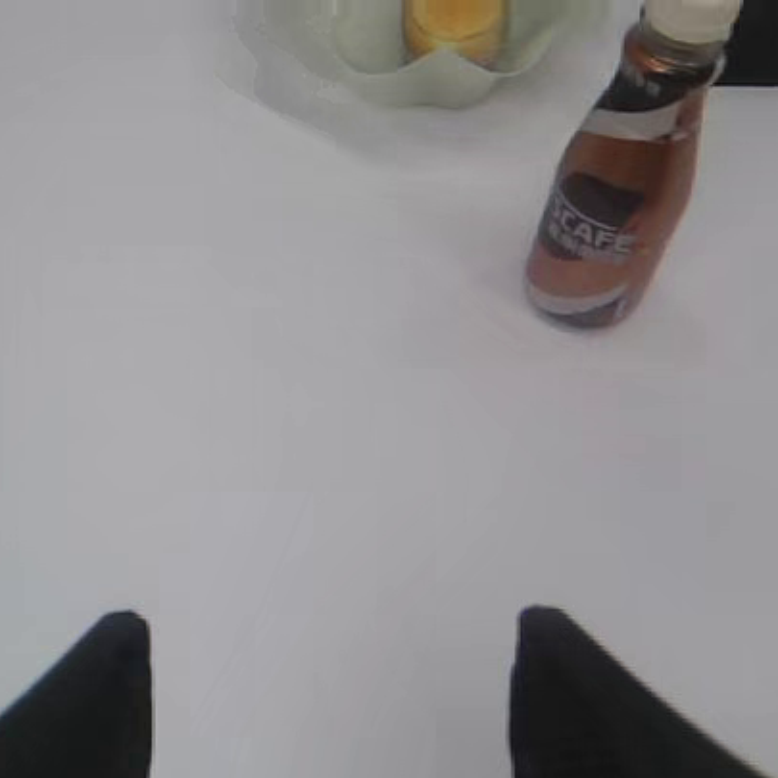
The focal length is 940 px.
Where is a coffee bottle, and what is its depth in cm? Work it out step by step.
Pixel: (619, 177)
Edges: (563, 154), (689, 196)
Apparent span = sqrt((689 - 563)^2 + (196 - 154)^2) = 133 px
Actual span ≈ 5.3 cm
Distance = focal length * actual span / apparent span = 940 * 5.3 / 133 = 37.5 cm
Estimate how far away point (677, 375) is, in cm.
43.4
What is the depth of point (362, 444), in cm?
40.4
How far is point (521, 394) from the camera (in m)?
0.42
